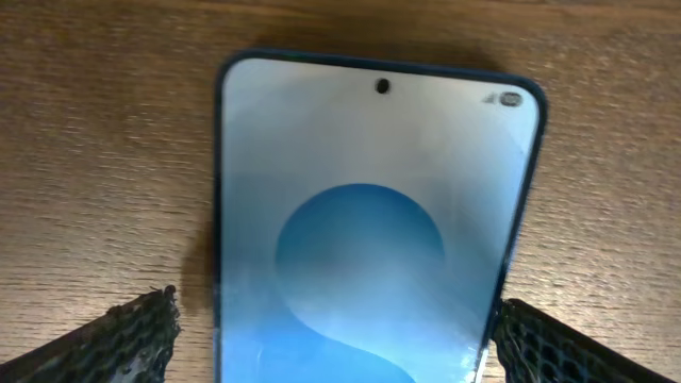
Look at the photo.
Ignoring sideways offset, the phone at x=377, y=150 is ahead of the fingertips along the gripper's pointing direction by 0.7 cm.
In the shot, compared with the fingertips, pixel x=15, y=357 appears lower.
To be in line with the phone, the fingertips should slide 0.9 cm to the right.
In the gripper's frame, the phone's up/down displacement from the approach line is 4.5 cm up.
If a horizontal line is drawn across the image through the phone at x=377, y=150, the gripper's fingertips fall below it.
